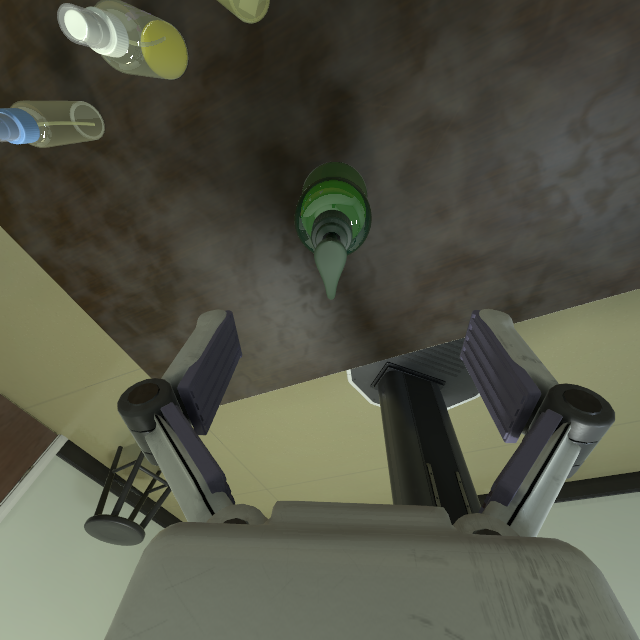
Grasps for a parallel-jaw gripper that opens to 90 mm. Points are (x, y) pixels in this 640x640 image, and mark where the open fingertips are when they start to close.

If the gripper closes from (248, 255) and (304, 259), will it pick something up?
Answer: No

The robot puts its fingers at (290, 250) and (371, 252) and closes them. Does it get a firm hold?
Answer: Yes

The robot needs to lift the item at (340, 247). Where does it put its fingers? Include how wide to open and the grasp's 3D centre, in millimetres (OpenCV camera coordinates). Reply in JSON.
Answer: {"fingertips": [[302, 255], [359, 256]], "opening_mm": 42, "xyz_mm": [8, -47, 232]}

